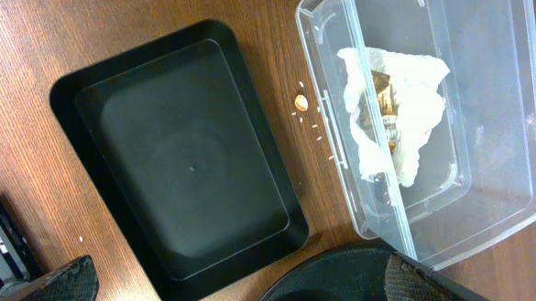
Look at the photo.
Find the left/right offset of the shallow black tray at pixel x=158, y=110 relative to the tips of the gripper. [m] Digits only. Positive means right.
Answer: -0.095
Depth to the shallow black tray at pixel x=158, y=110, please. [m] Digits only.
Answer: 0.328
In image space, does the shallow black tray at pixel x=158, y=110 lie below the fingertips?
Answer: no
